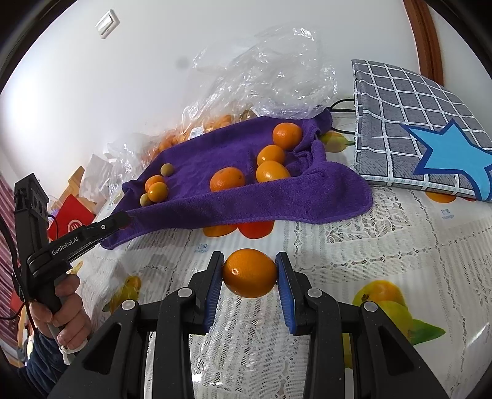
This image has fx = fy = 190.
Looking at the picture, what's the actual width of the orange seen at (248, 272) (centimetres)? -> about 3.2 centimetres
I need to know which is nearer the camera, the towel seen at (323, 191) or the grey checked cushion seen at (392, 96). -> the towel
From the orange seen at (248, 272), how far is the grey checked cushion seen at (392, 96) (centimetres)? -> about 33.0 centimetres
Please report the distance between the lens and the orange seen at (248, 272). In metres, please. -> about 0.101 metres
